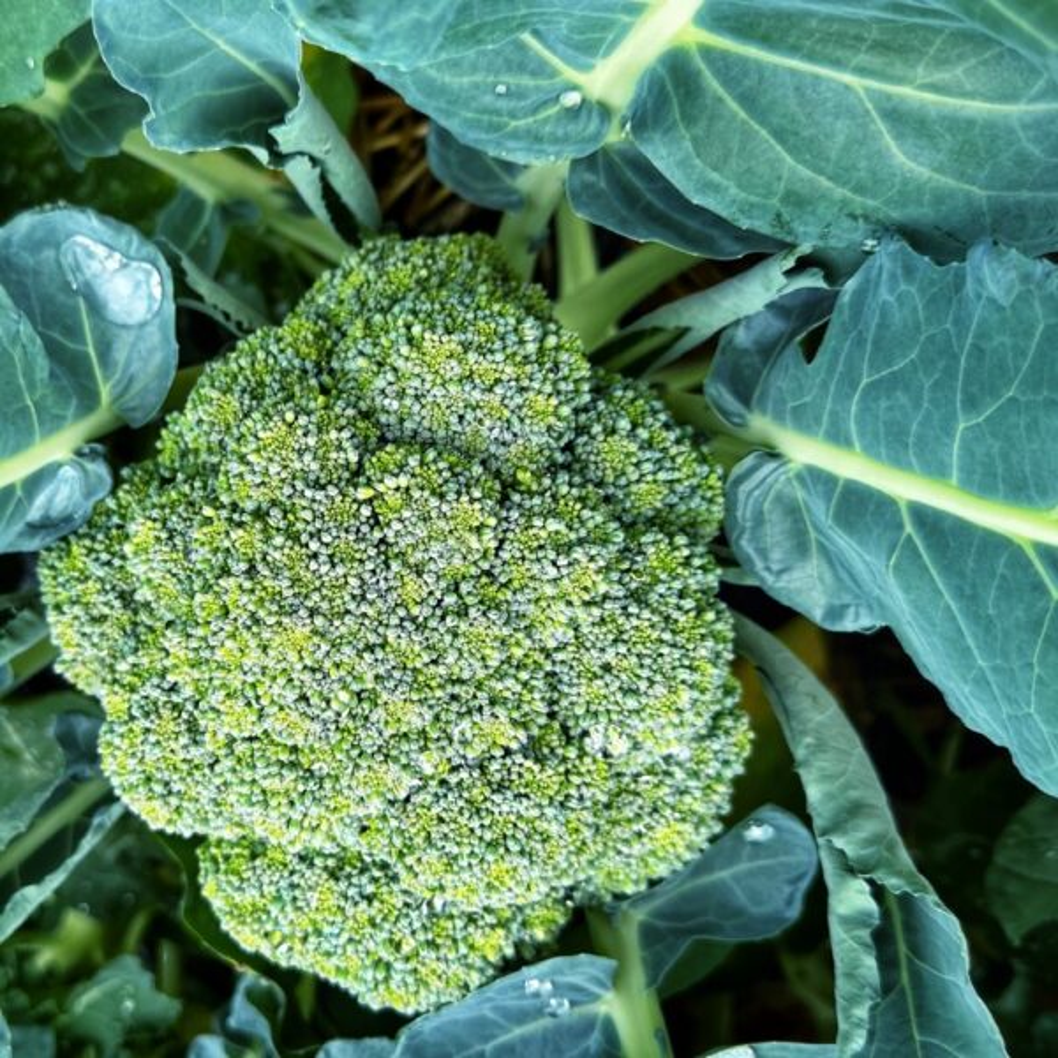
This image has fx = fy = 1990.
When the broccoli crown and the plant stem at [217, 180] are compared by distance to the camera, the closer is the broccoli crown.
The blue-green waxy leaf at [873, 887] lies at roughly 44.9 centimetres from the camera.
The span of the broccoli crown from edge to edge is 14.5 centimetres.
